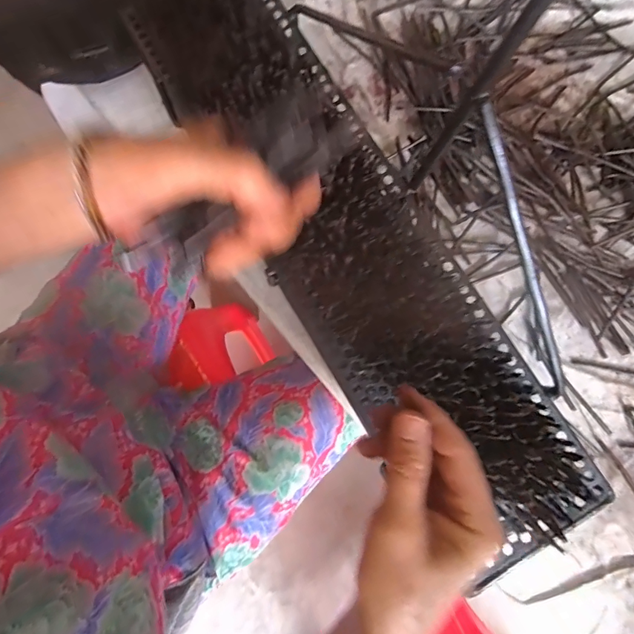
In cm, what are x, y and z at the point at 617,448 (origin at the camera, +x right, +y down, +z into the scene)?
(29.9, 12.8, 43.6)

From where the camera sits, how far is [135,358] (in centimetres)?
46.8

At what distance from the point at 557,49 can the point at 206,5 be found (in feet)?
1.350

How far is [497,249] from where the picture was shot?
0.439 meters

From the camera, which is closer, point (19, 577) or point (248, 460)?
point (19, 577)

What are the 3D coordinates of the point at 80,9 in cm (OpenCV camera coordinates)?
(-24.0, -31.3, 36.9)

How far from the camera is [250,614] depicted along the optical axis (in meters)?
0.983

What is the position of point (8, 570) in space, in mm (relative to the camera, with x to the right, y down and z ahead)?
(-163, 132, 217)

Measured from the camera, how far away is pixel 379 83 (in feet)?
1.493

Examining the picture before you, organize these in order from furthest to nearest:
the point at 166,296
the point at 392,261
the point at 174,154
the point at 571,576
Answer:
the point at 166,296 → the point at 571,576 → the point at 392,261 → the point at 174,154

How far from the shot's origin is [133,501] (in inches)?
13.12

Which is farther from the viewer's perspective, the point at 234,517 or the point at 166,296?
the point at 166,296

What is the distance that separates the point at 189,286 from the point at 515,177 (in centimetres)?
42.4

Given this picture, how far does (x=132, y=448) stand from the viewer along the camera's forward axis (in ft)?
1.141

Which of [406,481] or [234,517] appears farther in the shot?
[234,517]

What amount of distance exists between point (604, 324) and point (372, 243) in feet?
0.947

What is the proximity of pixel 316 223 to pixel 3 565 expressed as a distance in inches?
11.14

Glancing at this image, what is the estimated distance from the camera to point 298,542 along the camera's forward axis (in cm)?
101.7

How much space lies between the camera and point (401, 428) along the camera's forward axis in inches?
9.06

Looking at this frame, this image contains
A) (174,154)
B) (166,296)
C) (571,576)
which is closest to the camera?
(174,154)

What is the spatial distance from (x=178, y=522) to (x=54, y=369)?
0.175 meters

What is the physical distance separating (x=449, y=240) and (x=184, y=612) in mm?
440

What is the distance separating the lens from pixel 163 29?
1.142 feet
